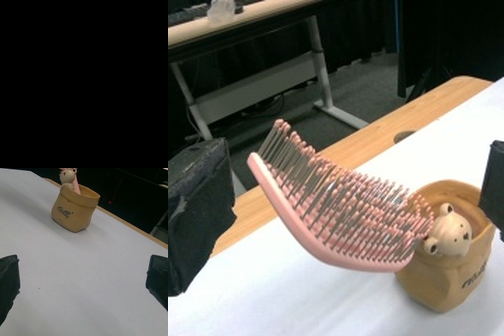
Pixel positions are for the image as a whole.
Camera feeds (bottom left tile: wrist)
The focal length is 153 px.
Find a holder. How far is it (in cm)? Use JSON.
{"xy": [74, 207], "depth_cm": 28.4}
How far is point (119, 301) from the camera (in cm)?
19.9
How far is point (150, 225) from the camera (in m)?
1.531
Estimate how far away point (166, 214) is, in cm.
139.8
